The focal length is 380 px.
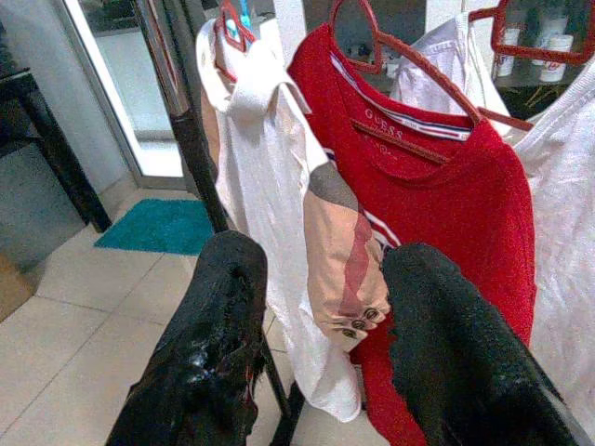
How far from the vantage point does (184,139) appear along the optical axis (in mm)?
432

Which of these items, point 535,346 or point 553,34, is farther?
point 553,34

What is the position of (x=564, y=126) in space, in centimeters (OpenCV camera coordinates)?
(19.1, -6.6, 26.4)

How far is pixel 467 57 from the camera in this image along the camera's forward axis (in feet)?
1.057

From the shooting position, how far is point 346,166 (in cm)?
37.3

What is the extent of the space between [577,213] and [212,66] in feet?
1.212

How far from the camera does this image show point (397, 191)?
318mm

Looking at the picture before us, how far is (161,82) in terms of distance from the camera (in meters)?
0.395

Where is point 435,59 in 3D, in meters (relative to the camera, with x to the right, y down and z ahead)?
(0.132, -0.152, 0.353)

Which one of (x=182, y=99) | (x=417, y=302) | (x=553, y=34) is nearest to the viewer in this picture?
(x=417, y=302)

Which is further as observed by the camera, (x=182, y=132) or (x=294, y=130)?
(x=182, y=132)

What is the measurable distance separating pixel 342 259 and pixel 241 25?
0.218 meters

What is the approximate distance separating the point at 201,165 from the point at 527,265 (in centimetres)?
35.2

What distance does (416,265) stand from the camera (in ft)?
0.276

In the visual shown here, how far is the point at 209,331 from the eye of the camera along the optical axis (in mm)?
64

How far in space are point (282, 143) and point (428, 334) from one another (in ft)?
0.736

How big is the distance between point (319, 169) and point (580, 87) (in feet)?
0.595

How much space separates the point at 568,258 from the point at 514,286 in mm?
88

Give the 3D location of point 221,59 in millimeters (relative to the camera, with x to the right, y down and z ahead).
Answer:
(-81, -175, 410)

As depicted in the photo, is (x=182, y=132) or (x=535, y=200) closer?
(x=535, y=200)

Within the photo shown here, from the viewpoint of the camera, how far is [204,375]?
0.197ft

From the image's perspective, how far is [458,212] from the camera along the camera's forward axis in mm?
269

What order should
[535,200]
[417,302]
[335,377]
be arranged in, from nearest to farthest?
[417,302]
[535,200]
[335,377]
